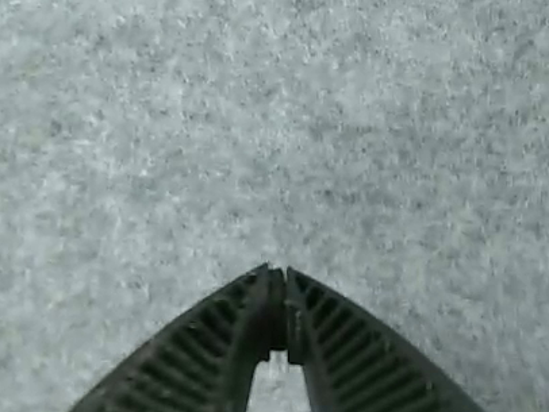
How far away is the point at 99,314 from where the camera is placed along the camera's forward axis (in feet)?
0.539

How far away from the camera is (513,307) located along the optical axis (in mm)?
167

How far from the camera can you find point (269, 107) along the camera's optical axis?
0.170 metres

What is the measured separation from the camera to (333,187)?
0.169 metres

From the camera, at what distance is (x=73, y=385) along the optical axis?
0.163 metres

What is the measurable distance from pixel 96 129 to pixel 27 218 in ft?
0.095

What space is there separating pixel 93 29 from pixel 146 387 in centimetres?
10.8

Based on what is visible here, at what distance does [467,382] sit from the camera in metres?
0.165

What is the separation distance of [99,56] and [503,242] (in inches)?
4.80

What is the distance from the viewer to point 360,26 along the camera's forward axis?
0.172 m

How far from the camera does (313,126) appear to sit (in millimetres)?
170

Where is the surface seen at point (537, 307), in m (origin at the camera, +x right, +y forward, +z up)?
(0.074, 0.168, -0.029)

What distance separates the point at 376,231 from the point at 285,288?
0.048 m

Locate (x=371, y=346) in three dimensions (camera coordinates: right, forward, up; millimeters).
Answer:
(17, 107, -25)

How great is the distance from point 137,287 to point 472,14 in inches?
4.75

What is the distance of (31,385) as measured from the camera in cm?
16.3

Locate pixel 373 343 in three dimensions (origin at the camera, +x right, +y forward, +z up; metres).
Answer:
(0.018, 0.108, -0.024)

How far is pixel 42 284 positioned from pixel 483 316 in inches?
4.64
